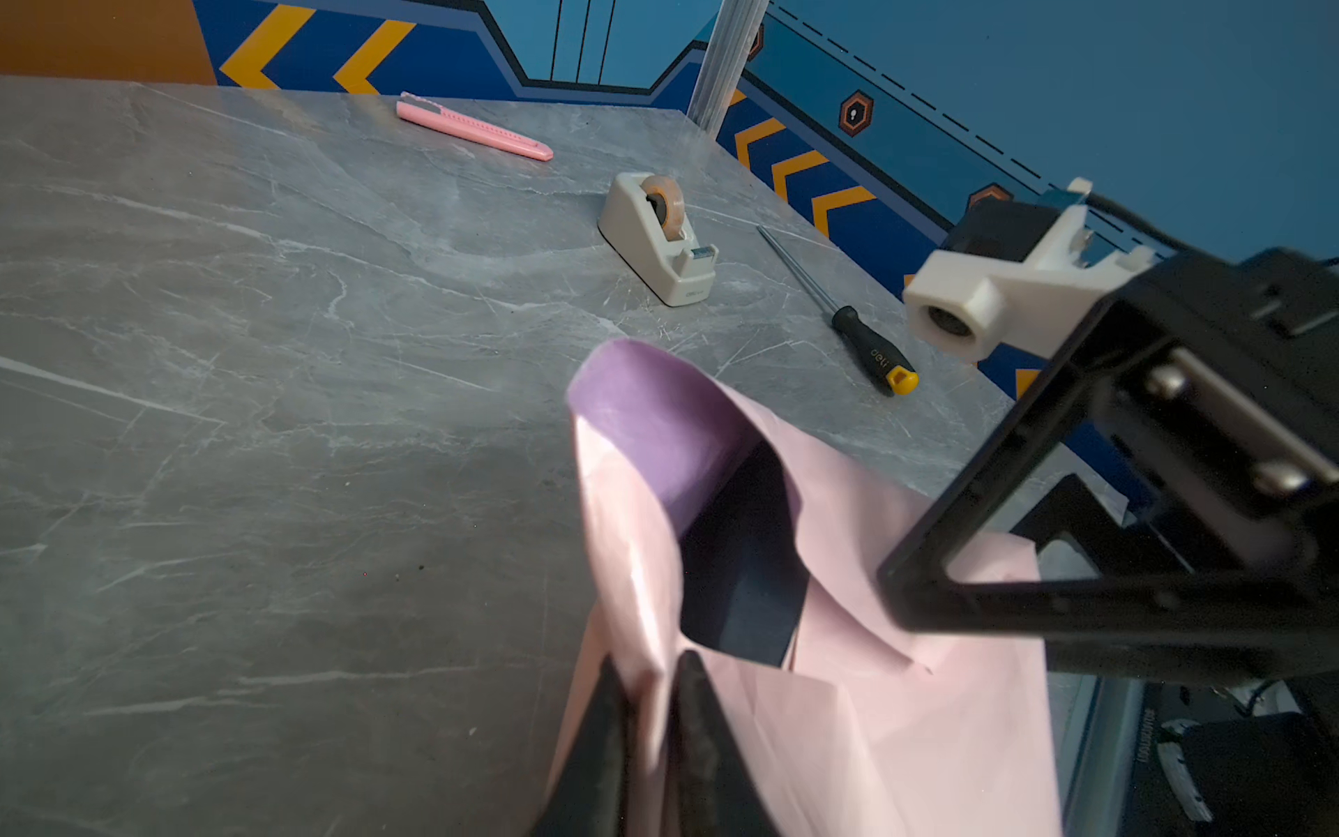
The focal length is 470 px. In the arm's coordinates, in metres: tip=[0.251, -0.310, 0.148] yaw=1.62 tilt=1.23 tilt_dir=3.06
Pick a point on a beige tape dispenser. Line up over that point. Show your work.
Beige tape dispenser: pixel (644, 222)
Spot straight below the gripper: (649, 681)
Error right in the image ≈ 0.027 m
Error up in the image ≈ 0.347 m
Image right, in the arm's axes = (cos(yaw), sin(yaw)) = (cos(1.62), sin(1.62)) = (-0.049, 0.999)
Image up, in the arm's axes = (-sin(yaw), cos(yaw)) = (-0.999, -0.049)
Move = error right × image right + error up × image up = 0.027 × (-0.049, 0.999) + 0.347 × (-0.999, -0.049) = (-0.348, 0.010) m
Goal = tip + move = (0.251, -0.310) + (-0.348, 0.010) = (-0.097, -0.300) m
Length of the move = √((-0.348)² + 0.010²) = 0.348 m
Lined up before moving (within 0.02 m)? 0.348 ≥ 0.02, so no
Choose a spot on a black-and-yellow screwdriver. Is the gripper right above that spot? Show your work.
Black-and-yellow screwdriver: pixel (890, 370)
Spot straight below the gripper: (649, 681)
Error right in the image ≈ 0.264 m
Error up in the image ≈ 0.277 m
Image right, in the arm's axes = (cos(yaw), sin(yaw)) = (cos(1.62), sin(1.62)) = (-0.049, 0.999)
Image up, in the arm's axes = (-sin(yaw), cos(yaw)) = (-0.999, -0.049)
Move = error right × image right + error up × image up = 0.264 × (-0.049, 0.999) + 0.277 × (-0.999, -0.049) = (-0.290, 0.250) m
Goal = tip + move = (0.251, -0.310) + (-0.290, 0.250) = (-0.039, -0.060) m
Length of the move = √((-0.290)² + 0.250²) = 0.383 m
Lined up (within 0.02 m)? 0.383 ≥ 0.02, so no
